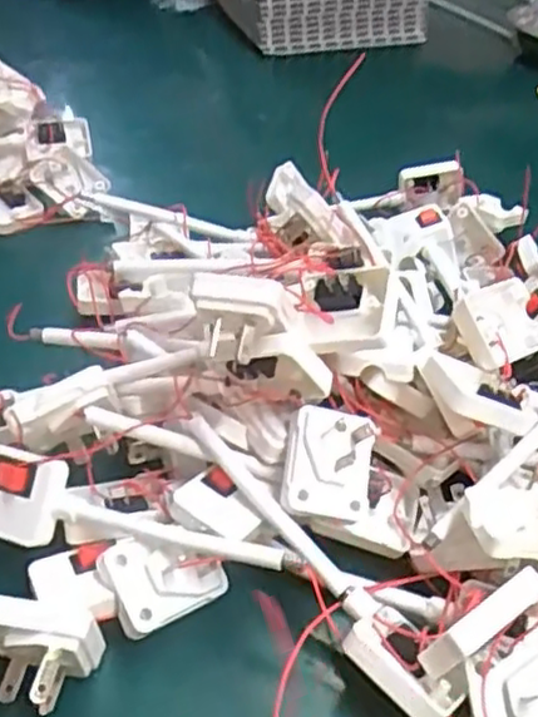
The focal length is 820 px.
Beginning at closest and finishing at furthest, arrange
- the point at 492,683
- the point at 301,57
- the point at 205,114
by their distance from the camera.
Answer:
the point at 492,683
the point at 301,57
the point at 205,114

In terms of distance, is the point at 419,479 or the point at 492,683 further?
the point at 419,479

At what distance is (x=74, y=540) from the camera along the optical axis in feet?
1.20

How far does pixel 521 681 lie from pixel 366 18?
82.7 centimetres

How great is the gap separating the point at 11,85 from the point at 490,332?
463 mm

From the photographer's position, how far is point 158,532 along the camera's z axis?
0.35 m

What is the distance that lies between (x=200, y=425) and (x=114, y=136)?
0.96 m

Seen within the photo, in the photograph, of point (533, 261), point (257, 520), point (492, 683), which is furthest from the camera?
point (533, 261)

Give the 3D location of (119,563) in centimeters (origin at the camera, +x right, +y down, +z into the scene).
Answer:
(-6.1, 8.4, 33.8)

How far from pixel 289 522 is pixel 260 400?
2.26 inches

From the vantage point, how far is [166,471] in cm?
39.5

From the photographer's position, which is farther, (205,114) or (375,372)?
(205,114)

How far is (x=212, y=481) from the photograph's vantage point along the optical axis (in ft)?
1.20

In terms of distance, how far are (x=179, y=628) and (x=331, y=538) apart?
0.251 feet

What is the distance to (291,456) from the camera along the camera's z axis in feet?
1.18

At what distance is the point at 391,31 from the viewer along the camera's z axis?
3.175 feet

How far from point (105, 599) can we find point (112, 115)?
3.246ft

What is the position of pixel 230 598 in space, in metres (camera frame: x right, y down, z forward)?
(-0.017, 0.106, 0.360)

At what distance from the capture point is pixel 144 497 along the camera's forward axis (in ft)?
1.26

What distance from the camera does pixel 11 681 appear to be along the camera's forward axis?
0.32m

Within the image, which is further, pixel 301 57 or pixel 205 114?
pixel 205 114

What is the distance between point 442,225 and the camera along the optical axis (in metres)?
0.53

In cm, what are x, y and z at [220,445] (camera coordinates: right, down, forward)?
(-2.2, 4.0, 37.4)
